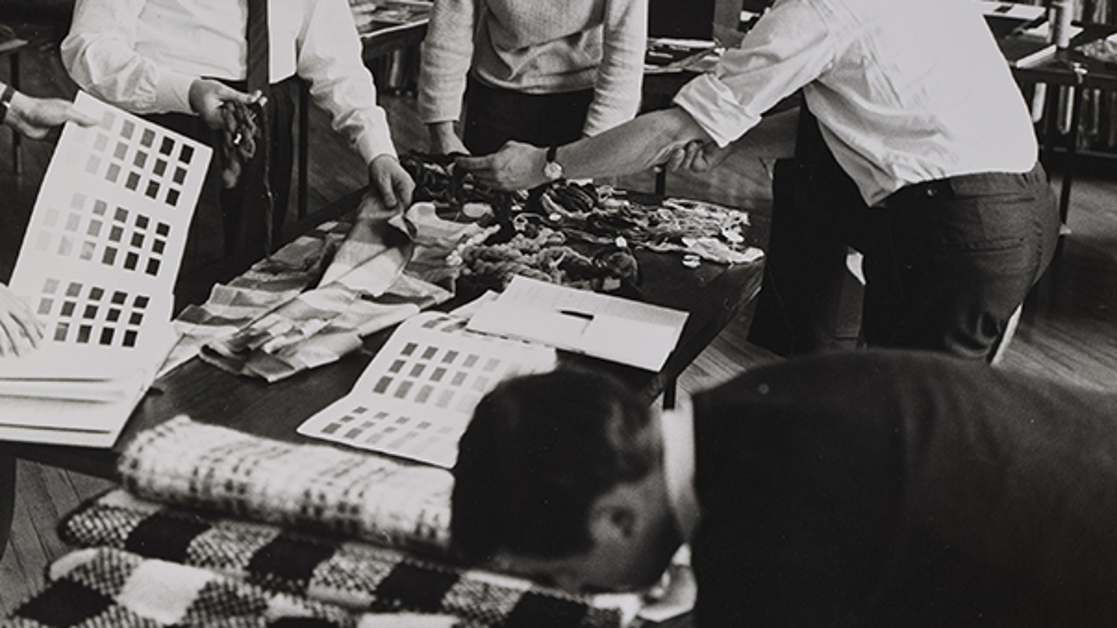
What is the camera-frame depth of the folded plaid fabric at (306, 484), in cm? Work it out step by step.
Edge pixels: (122, 452), (449, 517)
Physical span parallel to the image plane: about 37.6 cm
Apparent span = sqrt((449 - 122)^2 + (517 - 452)^2) = 333 px
Focal length: about 1560 px
Depth = focal length * physical span / apparent span = 1560 * 37.6 / 333 = 176.1 cm
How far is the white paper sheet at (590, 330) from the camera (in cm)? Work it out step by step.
Edge pixels: (478, 300), (677, 345)
Physical span parallel to the image plane: about 31.1 cm
Apparent span = sqrt((677 - 478)^2 + (345 - 300)^2) = 204 px
Depth = focal length * physical span / apparent span = 1560 * 31.1 / 204 = 237.8 cm
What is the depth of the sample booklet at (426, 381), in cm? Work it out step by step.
Edge pixels: (298, 433), (556, 355)
Physical span parallel to the image plane: about 36.7 cm
Apparent span = sqrt((556 - 298)^2 + (433 - 355)^2) = 270 px
Depth = focal length * physical span / apparent span = 1560 * 36.7 / 270 = 212.0 cm
